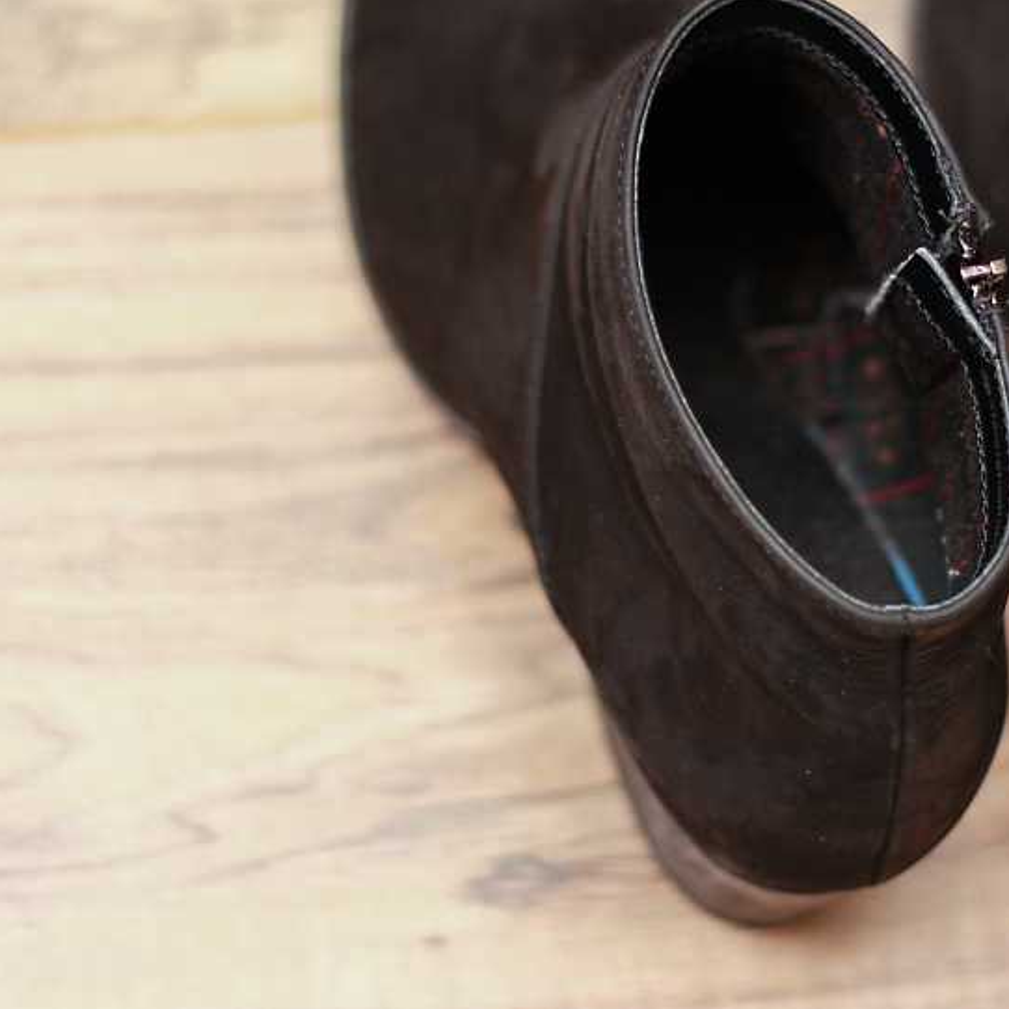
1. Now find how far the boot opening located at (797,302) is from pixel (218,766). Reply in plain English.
About 14.2 cm apart.
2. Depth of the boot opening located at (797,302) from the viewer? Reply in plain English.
I'd say 55.9 cm.
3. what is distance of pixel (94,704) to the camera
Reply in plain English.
It's roughly 55.3 cm from the lens.
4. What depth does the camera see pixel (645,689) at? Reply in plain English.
Roughly 50.3 cm.
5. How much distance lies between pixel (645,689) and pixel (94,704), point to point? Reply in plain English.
Roughly 11.7 cm in a straight line.
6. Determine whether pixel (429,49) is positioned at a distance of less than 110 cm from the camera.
Yes.
